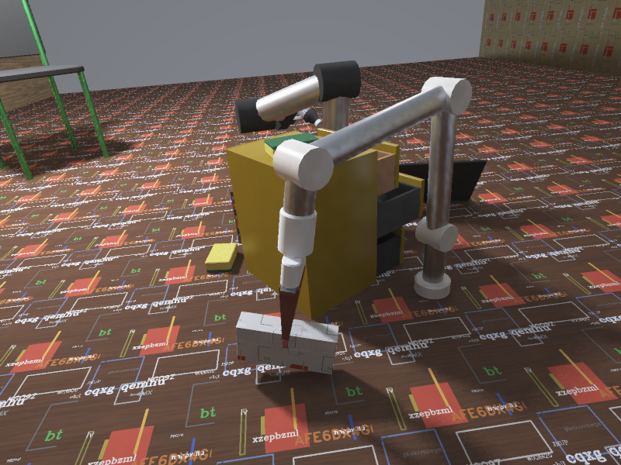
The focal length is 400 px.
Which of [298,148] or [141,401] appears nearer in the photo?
[298,148]

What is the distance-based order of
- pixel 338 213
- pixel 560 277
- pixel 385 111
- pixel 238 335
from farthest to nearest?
pixel 560 277
pixel 338 213
pixel 238 335
pixel 385 111

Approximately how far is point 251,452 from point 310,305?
314 millimetres

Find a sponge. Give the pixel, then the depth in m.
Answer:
[222, 257], 1.064 m

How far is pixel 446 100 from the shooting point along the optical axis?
0.69m

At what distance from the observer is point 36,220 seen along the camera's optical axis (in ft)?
4.78

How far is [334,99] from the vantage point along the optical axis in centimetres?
116.6

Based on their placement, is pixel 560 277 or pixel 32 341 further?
pixel 560 277

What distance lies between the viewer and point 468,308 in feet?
2.83

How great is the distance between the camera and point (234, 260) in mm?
1098

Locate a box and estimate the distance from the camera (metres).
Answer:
(302, 344), 0.675 metres

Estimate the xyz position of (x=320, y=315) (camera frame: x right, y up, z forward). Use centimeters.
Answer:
(2.3, -18.2, 87.5)

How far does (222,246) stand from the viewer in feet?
3.68

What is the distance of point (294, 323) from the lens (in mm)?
688

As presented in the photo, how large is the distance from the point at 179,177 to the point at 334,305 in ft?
3.78

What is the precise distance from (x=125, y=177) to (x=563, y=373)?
1790 millimetres

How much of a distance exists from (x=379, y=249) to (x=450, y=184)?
0.24 m

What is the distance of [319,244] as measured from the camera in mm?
802

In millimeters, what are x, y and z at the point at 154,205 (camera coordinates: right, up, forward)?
(-584, 100, 1503)
